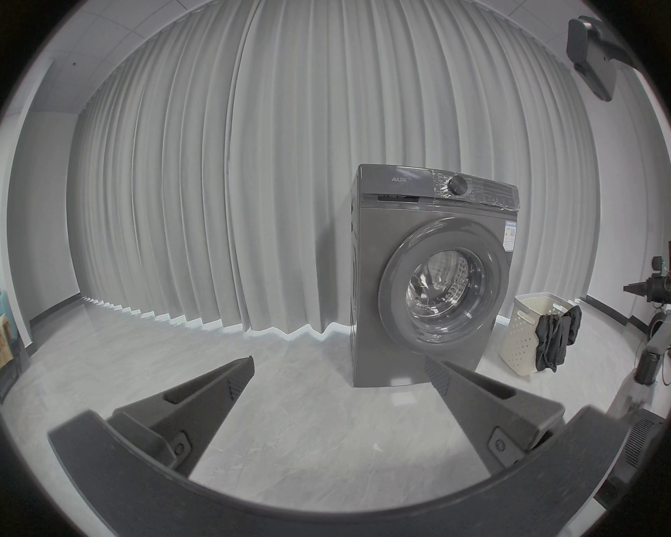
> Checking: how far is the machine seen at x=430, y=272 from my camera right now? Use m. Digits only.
0.634
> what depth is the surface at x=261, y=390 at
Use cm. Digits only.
68.6
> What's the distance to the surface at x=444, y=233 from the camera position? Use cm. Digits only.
47.7
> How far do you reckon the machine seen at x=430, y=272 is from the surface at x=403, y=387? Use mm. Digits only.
520
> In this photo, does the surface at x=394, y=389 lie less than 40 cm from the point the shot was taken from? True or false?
False
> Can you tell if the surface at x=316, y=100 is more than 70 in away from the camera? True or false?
False
